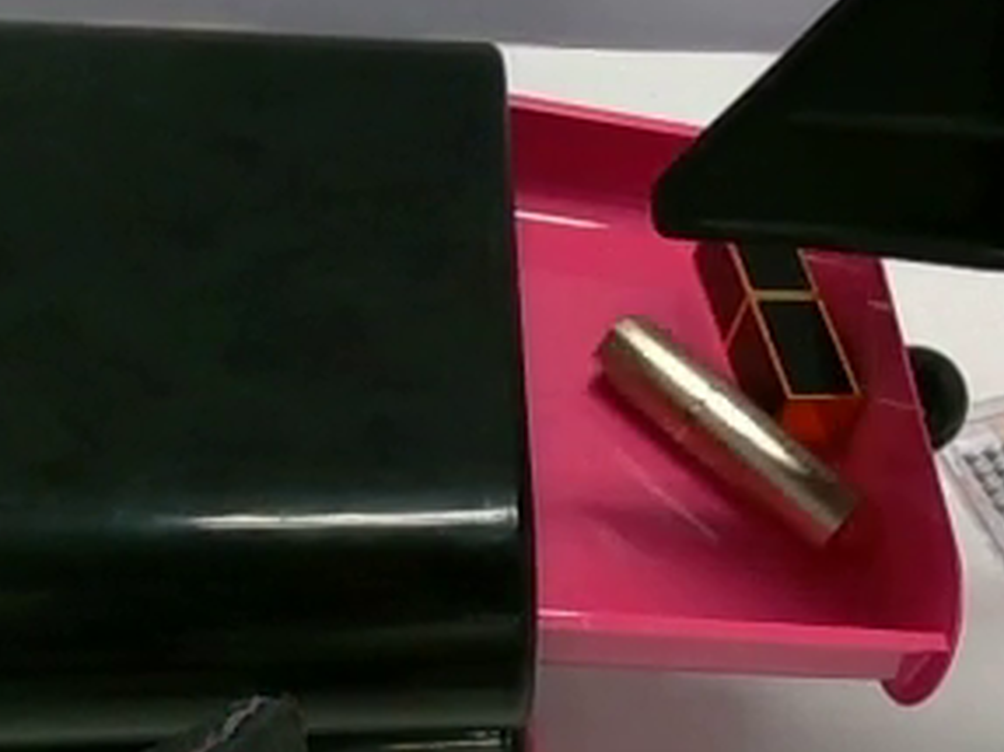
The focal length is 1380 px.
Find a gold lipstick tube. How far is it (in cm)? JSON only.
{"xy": [722, 424], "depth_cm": 34.9}
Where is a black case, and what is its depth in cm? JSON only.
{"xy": [68, 327], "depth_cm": 28.1}
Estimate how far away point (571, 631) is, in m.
0.286
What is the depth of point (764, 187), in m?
0.269
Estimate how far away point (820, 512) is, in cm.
34.1
